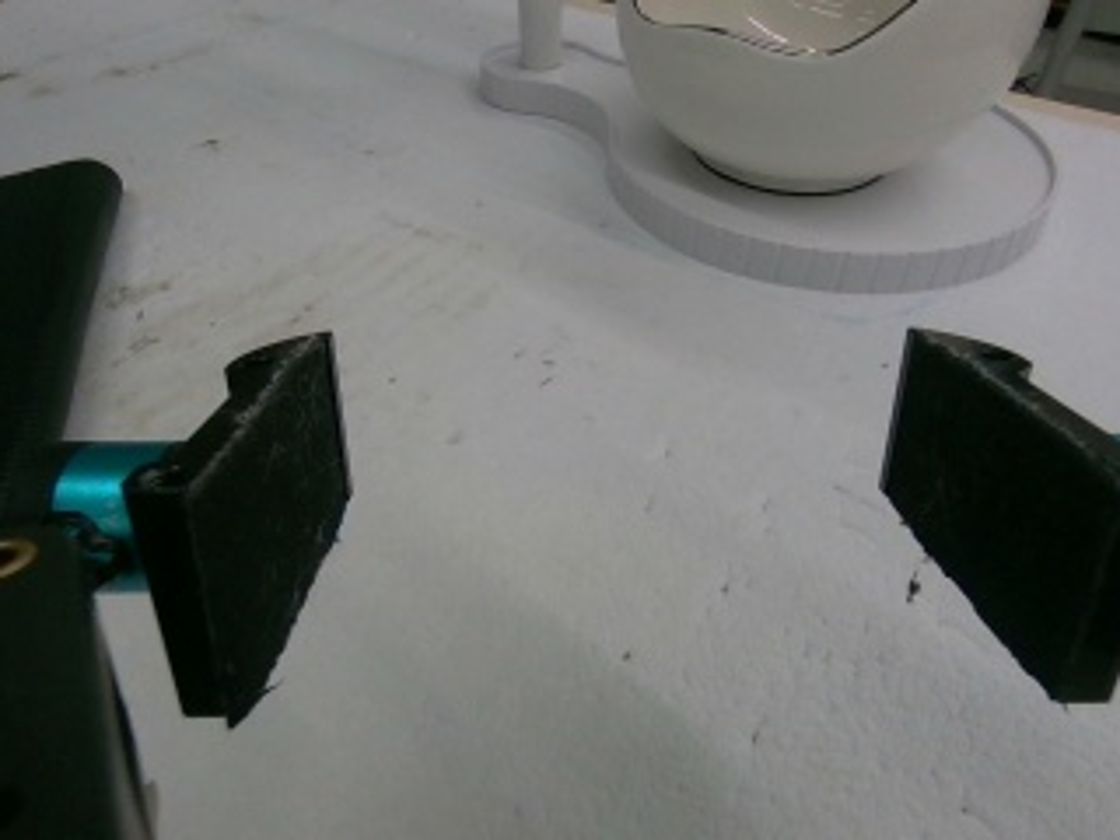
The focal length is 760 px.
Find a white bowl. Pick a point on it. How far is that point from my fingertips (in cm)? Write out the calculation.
Where the fingertips would meet: pixel (615, 463), depth ≈ 11.2 cm
White bowl: pixel (810, 92), depth ≈ 21.9 cm
Forward = object depth − fingertip depth = 21.9 − 11.2 = 10.7 cm
Right of the fingertips ≈ 6.5 cm
Down from the fingertips ≈ -10.1 cm
Total distance = √(forward² + right² + down²) = √(10.7² + 6.5² + (-10.1)²) = 16.1 cm
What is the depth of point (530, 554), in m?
0.176
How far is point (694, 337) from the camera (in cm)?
23.2
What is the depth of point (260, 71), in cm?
40.2
